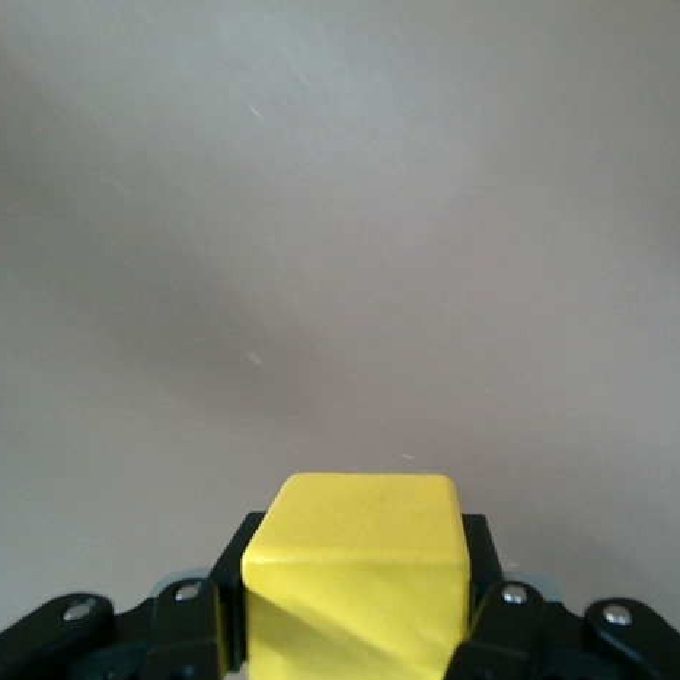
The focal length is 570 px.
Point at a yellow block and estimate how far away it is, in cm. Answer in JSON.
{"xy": [356, 567], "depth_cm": 12.0}
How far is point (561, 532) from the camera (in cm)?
32.7
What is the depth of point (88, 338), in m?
0.350
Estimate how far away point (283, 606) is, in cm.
12.2
